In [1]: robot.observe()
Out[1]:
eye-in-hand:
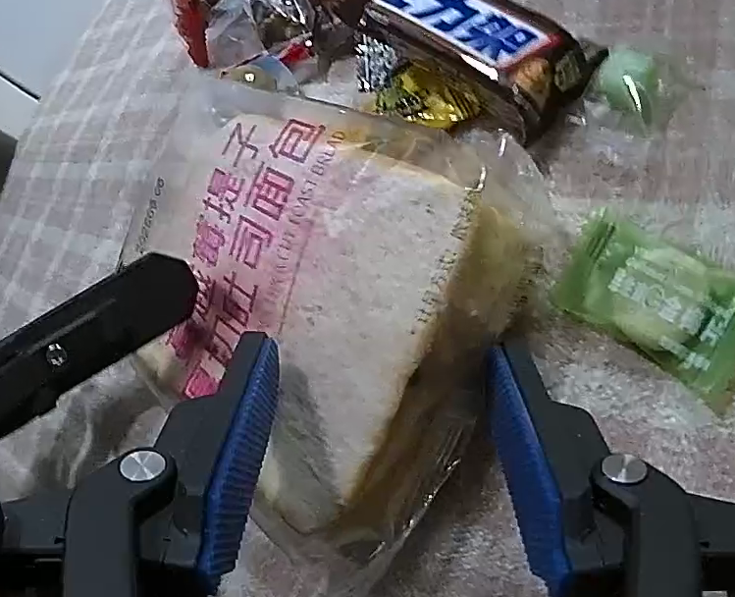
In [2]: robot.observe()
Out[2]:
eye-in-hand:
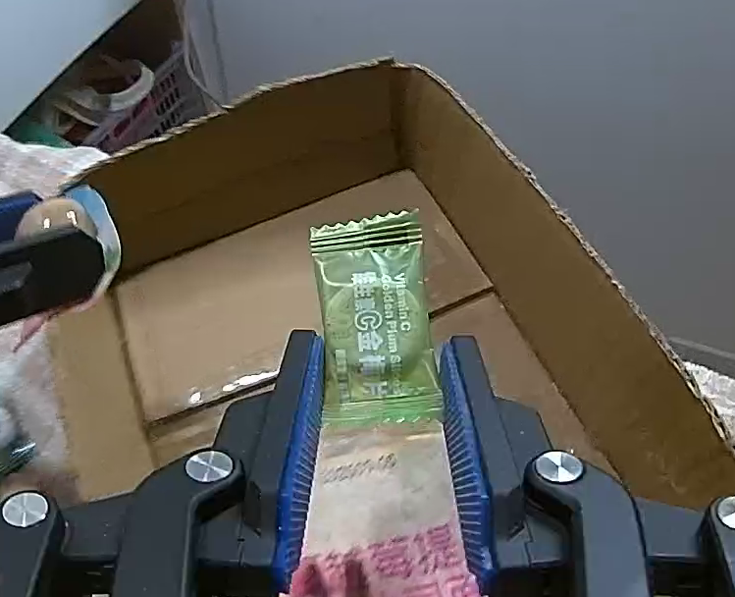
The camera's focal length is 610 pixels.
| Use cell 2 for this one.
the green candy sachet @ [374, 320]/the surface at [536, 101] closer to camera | The green candy sachet @ [374, 320]. |
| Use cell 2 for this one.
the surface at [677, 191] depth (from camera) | 65.3 centimeters. |
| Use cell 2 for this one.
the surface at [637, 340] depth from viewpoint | 17.5 centimeters. |
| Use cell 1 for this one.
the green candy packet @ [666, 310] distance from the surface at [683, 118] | 5.0 centimeters. |
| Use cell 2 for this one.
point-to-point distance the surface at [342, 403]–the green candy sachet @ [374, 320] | 1.8 centimeters. |
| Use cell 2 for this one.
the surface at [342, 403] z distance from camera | 12.3 centimeters. |
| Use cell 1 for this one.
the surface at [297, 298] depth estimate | 12.3 centimeters. |
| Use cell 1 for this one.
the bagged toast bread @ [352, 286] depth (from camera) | 11.5 centimeters. |
